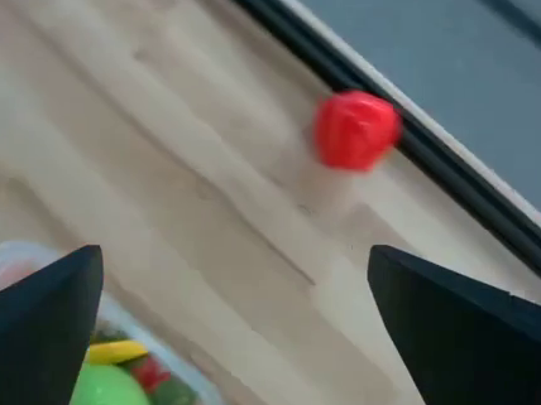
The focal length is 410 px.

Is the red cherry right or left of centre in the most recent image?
Right

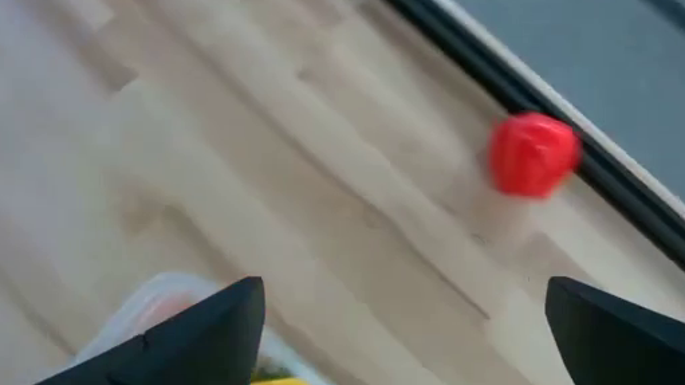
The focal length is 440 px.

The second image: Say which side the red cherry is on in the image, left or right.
Right

